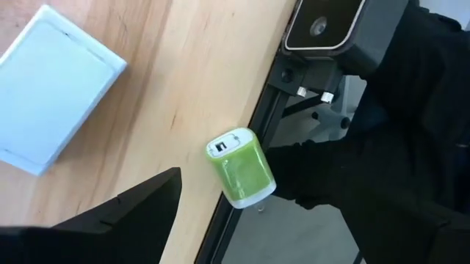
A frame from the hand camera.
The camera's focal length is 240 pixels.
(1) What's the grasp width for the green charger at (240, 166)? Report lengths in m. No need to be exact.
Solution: My estimate is 0.03m.
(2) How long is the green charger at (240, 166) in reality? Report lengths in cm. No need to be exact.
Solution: 4cm.
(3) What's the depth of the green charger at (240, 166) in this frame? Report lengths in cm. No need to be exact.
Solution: Roughly 12cm.
